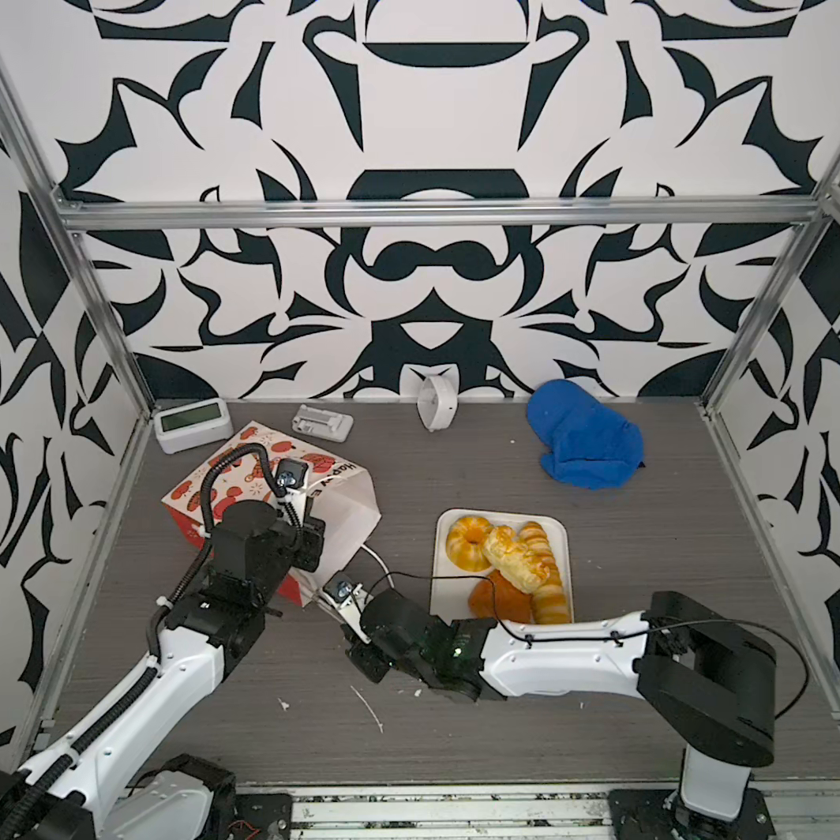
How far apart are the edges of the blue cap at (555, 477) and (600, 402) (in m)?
0.192
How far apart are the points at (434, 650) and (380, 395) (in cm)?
71.0
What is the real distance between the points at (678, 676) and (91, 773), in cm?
44.3
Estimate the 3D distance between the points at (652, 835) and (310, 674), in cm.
48.8
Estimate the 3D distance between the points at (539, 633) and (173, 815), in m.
0.398
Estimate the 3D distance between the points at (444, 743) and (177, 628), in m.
0.428
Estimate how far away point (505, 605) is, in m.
0.909
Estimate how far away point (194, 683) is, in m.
0.544
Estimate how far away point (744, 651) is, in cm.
50.1
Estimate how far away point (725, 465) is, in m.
1.176
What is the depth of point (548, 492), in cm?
109.6
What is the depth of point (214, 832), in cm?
66.1
